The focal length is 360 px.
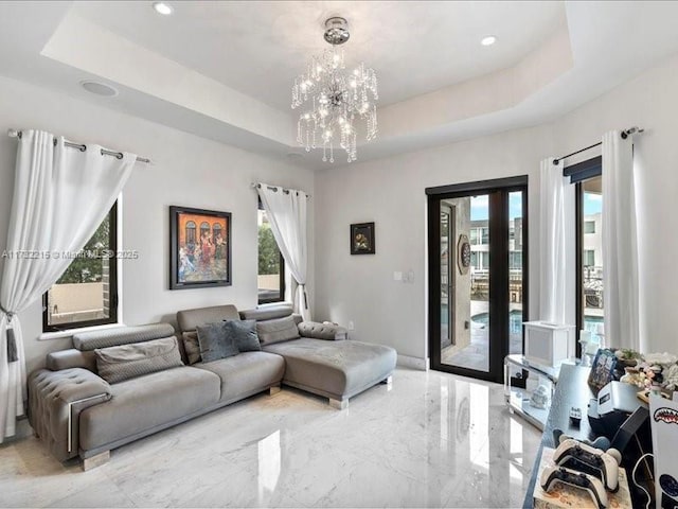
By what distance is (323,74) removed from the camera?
3.35 metres

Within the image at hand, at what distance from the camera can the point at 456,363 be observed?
456 cm

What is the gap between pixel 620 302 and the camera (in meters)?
2.65

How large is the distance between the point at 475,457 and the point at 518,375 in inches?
67.4

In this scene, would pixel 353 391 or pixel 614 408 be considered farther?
pixel 353 391

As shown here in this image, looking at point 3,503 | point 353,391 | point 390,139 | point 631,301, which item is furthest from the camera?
point 390,139

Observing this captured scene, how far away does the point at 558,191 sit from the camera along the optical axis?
139 inches

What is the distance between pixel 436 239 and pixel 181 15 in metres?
3.53

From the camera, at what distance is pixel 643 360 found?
179 centimetres

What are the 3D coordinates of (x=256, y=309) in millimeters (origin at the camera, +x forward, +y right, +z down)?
(4672, -1070, 711)

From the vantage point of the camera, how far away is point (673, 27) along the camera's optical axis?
6.92 ft

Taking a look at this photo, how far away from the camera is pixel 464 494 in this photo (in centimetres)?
221

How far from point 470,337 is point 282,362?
93.1 inches

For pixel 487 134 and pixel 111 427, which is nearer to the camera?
pixel 111 427

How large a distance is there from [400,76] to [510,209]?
1.93 metres

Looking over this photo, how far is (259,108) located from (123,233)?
6.45ft

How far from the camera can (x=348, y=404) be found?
351 cm

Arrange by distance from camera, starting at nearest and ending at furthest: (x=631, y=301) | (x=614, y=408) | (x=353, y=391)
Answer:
(x=614, y=408)
(x=631, y=301)
(x=353, y=391)

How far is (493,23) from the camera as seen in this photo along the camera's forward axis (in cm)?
269

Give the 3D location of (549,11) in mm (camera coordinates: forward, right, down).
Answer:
(2518, 1476, -1707)

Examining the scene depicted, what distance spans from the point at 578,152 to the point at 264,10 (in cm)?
294

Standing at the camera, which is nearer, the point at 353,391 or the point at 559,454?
the point at 559,454

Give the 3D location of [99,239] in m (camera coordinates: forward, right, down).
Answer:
(3.43, -2.29, -0.15)
